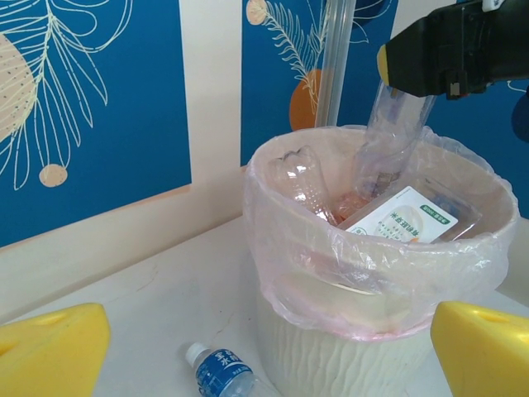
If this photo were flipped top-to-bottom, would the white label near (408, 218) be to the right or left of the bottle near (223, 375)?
Right
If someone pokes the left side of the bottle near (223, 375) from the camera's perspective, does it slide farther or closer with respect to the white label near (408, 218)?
Closer
